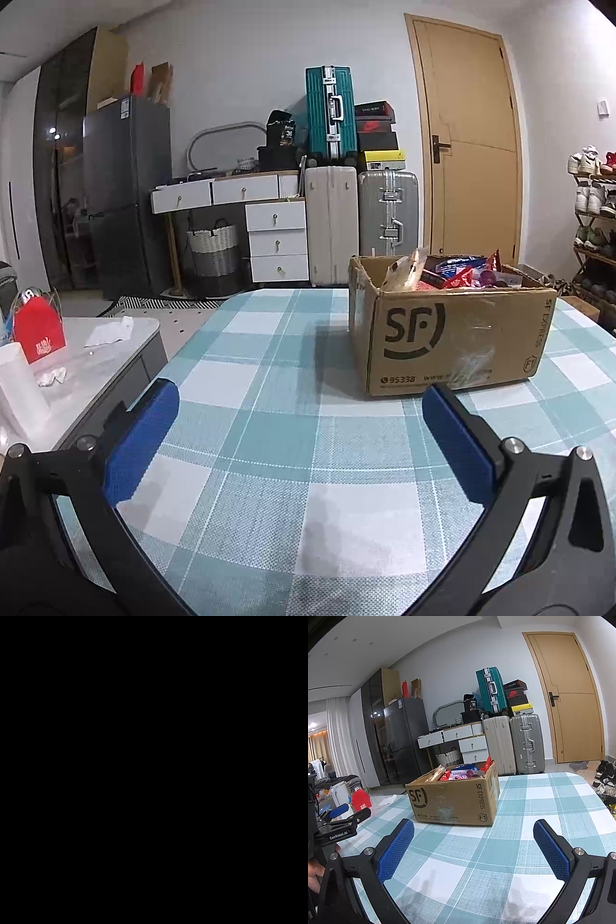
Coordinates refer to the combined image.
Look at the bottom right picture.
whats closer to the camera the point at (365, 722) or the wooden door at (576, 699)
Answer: The wooden door at (576, 699).
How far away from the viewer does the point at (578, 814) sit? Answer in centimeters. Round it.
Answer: 23 cm.
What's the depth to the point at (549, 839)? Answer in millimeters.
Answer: 70 mm.
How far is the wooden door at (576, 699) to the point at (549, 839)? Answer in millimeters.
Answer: 2537 mm.
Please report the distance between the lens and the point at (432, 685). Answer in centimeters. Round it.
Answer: 232 cm.
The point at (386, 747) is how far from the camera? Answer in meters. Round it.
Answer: 2.61 m.
